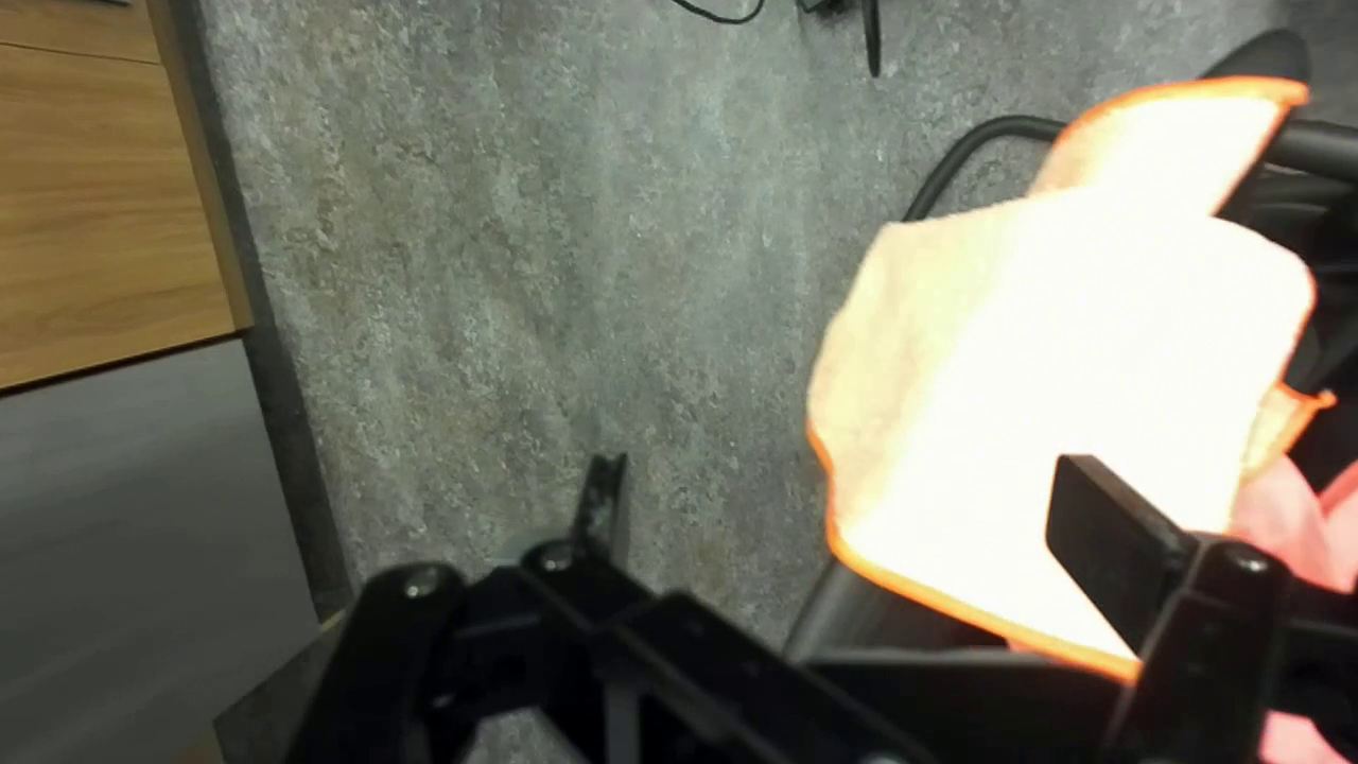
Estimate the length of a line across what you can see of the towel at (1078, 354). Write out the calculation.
Actual span ≈ 18.5 cm
Opposite edges: (904, 597), (1274, 82)
Span in pixels = sqrt((1274 - 904)^2 + (597 - 82)^2) = 634 px
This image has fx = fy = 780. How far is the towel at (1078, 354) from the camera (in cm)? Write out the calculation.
Depth = focal length * actual span / span in pixels = 780 * 18.5 / 634 = 22.8 cm
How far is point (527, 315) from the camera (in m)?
1.37
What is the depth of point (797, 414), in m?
1.26
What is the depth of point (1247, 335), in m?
0.24
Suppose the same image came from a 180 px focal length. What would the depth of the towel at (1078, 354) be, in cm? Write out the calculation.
Depth = focal length * actual span / span in pixels = 180 * 18.5 / 634 = 5.3 cm
